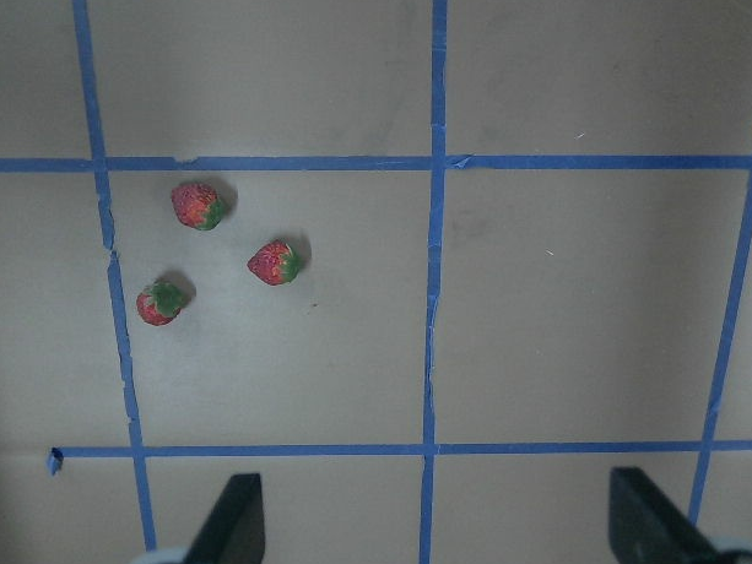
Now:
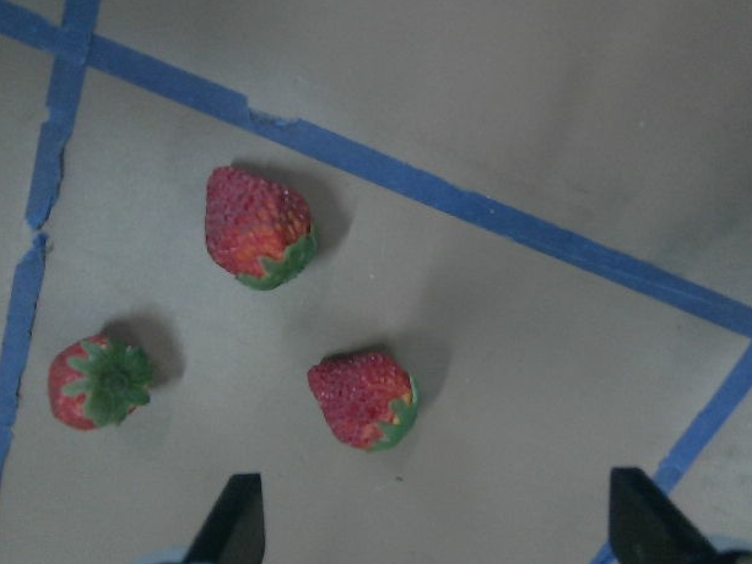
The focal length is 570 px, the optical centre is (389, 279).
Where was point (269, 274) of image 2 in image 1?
[206, 219]
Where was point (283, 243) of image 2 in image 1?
[205, 204]
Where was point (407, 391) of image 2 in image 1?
[287, 250]
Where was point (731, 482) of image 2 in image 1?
[465, 241]
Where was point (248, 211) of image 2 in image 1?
[187, 197]
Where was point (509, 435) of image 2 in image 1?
[352, 261]
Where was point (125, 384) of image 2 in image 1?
[170, 297]
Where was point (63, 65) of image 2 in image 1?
[98, 174]
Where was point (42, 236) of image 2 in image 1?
[113, 251]
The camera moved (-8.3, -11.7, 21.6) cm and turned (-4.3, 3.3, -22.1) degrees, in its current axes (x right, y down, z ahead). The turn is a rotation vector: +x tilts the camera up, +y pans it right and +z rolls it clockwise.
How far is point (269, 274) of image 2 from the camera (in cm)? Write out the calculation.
Match in image 1: (206, 219)
Lens distortion: small
Without the rotation = (206, 219) rotated by (4.3, -3.3, 22.1) degrees = (213, 101)
Parallax in y = 101 - 274 = -173 px
Pixels from centre = 101 - 279 = -178 px
Depth = (focal length · move down - pixels from centre · move ahead) / parallax = (570 · (-11.7) - (-178) · 21.6) / (-173) = (-6669 - (-3844.8)) / (-173) = -2824.2 / (-173) = 16.3 cm
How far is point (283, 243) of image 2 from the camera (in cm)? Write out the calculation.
Match in image 1: (205, 204)
Lens distortion: small
Without the rotation = (205, 204) rotated by (4.3, -3.3, 22.1) degrees = (217, 86)
Parallax in y = 86 - 243 = -157 px
Pixels from centre = 86 - 279 = -193 px
Depth = (focal length · move down - pixels from centre · move ahead) / parallax = (570 · (-11.7) - (-193) · 21.6) / (-157) = (-6669 - (-4168.8)) / (-157) = -2500.2 / (-157) = 15.9 cm
